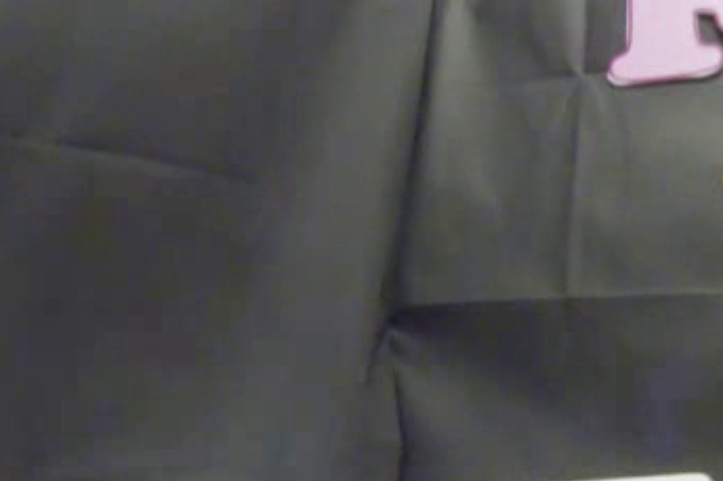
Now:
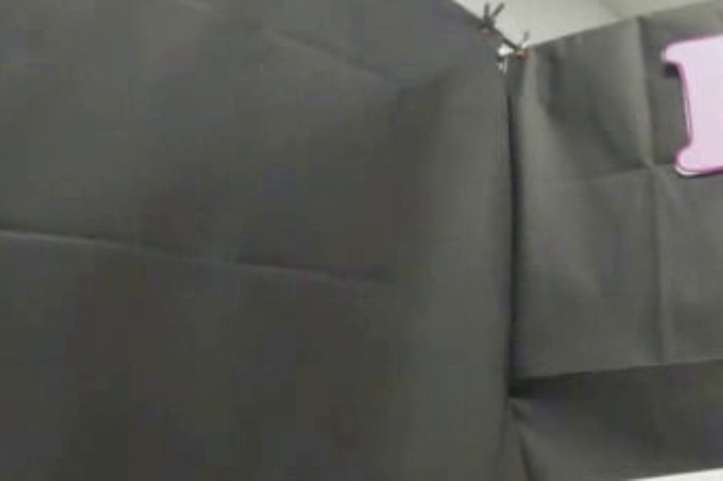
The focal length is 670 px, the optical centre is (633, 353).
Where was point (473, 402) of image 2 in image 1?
[342, 328]
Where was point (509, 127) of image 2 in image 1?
[429, 29]
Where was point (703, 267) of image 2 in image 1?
[626, 188]
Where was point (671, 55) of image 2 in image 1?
out of view
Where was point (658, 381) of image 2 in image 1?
[559, 320]
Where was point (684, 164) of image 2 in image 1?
[617, 73]
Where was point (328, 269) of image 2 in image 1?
[183, 163]
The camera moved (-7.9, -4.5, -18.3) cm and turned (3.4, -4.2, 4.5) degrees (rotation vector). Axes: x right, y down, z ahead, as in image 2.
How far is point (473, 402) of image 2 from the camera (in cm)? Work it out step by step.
In image 1: (342, 328)
Lens distortion: too large to triangulate
Estimated depth ≈ 114.4 cm
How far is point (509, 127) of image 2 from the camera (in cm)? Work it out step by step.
In image 1: (429, 29)
Lens distortion: too large to triangulate
Estimated depth ≈ 137.1 cm
